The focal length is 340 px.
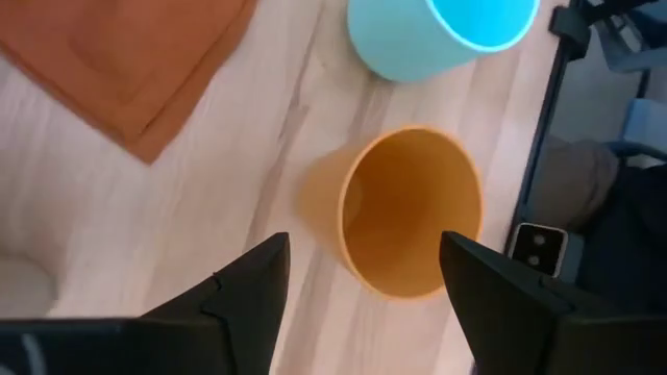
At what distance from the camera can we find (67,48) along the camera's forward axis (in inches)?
7.09

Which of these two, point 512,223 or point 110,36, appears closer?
point 110,36

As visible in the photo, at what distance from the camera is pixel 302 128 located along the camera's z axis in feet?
0.77

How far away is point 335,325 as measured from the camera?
0.821 ft

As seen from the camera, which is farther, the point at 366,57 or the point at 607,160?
the point at 607,160

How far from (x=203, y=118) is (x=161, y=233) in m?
0.07

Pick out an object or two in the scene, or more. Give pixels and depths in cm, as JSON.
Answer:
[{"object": "orange cup", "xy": [410, 213], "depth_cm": 19.7}]

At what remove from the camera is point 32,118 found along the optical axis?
0.573 feet

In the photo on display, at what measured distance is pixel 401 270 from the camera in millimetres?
173

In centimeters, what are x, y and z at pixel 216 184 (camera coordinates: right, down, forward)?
(-7.6, -0.4, 21.3)

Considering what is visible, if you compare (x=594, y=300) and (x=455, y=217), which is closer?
(x=594, y=300)

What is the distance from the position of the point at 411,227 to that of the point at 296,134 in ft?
0.33

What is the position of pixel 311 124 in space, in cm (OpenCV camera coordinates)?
(-1.8, -4.6, 23.7)

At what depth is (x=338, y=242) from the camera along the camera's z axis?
138 mm

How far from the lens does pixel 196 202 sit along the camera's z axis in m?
0.21

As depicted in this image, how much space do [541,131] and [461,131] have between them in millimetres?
101

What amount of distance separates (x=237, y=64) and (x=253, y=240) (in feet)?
0.38

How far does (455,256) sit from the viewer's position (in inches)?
3.70
